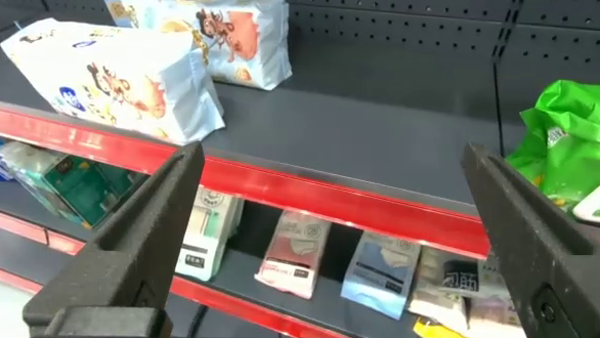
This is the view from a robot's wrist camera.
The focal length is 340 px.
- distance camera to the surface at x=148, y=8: 424 mm
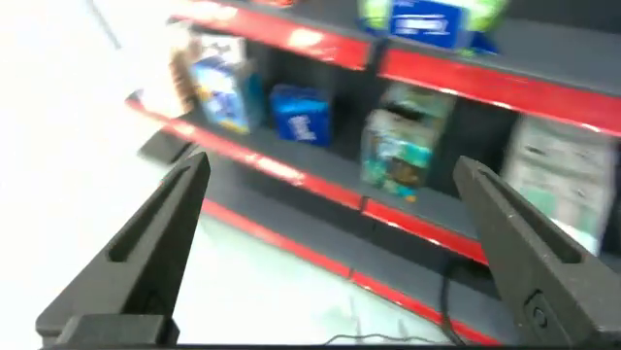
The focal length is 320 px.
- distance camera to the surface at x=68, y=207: 1448 mm
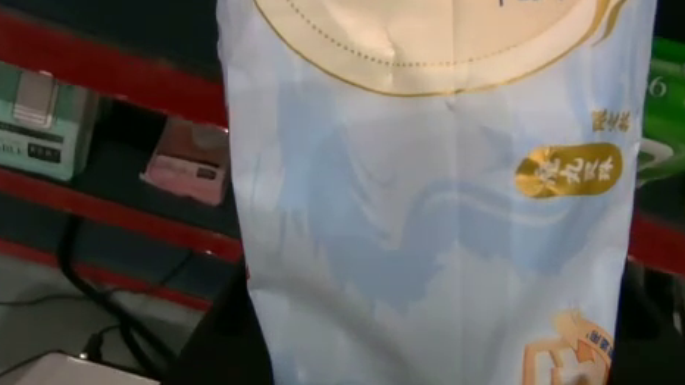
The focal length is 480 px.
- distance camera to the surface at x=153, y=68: 366 mm
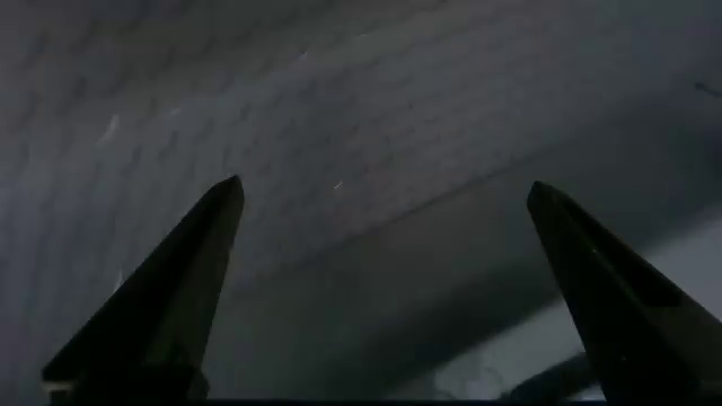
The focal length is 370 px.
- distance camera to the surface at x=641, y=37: 380 mm
